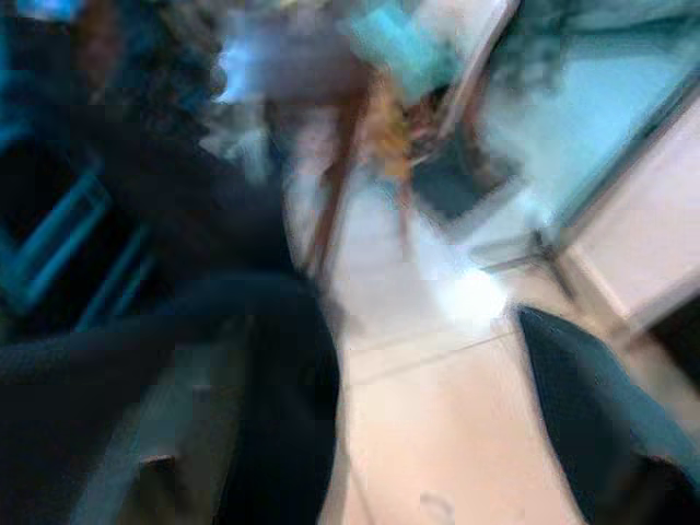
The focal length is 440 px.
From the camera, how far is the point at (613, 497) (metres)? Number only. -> 0.070
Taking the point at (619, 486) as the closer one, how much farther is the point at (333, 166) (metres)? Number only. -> 0.863
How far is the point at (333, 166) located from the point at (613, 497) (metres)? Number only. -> 0.895
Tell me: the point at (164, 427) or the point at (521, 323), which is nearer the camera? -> point at (164, 427)
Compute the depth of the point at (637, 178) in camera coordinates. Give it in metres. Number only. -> 1.109
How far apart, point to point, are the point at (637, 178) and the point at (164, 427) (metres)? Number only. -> 1.302
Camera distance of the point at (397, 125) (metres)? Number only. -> 0.980
